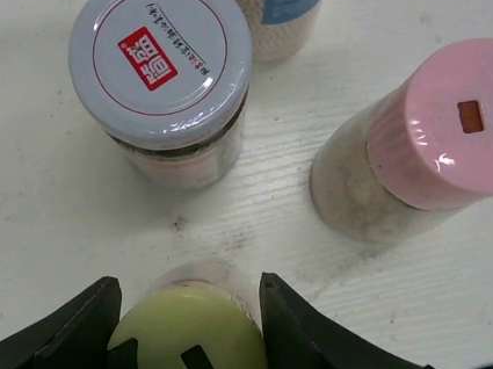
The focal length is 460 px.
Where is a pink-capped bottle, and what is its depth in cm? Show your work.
Location: (472, 129)
Opposite edges: (405, 81), (467, 205)
Size in the image = sqrt((467 - 405)^2 + (205 - 81)^2) = 139 px
Actual size ≈ 4.2 cm
Distance = focal length * actual size / size in the image = 460 * 4.2 / 139 = 13.9 cm
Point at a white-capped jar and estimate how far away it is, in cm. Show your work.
Location: (160, 45)
Opposite edges: (69, 64), (248, 86)
Size in the image = sqrt((248 - 69)^2 + (86 - 64)^2) = 180 px
Actual size ≈ 6.0 cm
Distance = focal length * actual size / size in the image = 460 * 6.0 / 180 = 15.3 cm
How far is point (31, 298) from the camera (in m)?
0.237
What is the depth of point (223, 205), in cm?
23.8
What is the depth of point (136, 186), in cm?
24.1
